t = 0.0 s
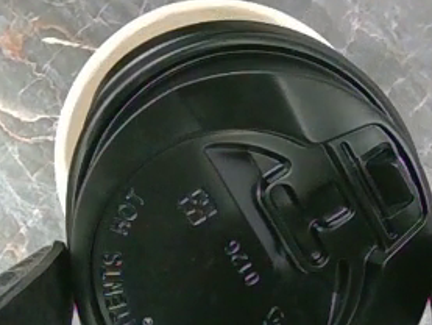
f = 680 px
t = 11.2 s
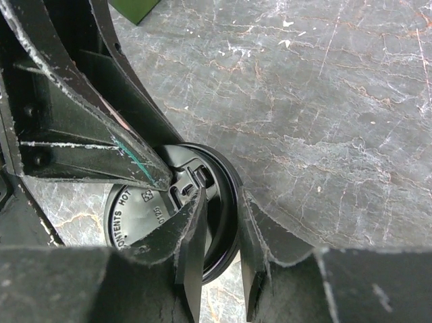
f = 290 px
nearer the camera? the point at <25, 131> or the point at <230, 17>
The point at <25, 131>.
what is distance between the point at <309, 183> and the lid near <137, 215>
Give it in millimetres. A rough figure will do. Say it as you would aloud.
One hundred fifty-three millimetres.
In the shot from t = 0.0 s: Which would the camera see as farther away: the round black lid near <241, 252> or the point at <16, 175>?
The point at <16, 175>.
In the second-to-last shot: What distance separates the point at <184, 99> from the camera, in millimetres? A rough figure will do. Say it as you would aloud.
One hundred thirty-seven millimetres.
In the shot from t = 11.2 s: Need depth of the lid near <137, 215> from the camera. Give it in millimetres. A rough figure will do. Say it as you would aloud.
One hundred seventy-five millimetres.
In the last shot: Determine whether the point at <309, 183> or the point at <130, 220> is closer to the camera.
The point at <130, 220>.
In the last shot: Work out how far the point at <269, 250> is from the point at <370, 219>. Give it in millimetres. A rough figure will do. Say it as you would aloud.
One hundred ninety-two millimetres.
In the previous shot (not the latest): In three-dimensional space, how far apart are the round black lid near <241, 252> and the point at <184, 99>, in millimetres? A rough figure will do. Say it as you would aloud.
Thirty-three millimetres.
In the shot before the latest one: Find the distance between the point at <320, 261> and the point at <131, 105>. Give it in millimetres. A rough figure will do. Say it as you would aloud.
Fifty millimetres.
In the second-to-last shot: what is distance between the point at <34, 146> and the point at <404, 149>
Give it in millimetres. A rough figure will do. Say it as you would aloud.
One hundred eighty millimetres.
